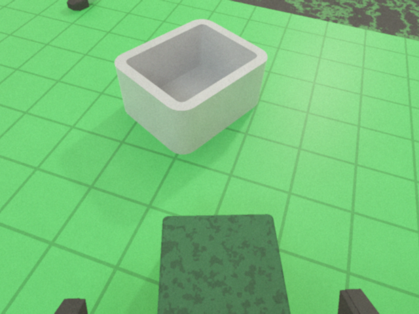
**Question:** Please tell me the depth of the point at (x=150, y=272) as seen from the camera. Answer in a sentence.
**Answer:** That's 0.177 meters.

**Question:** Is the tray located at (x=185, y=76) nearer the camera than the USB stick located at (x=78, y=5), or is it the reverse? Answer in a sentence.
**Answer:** The tray is the nearer one.

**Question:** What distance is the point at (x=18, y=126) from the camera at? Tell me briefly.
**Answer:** Roughly 0.238 meters.

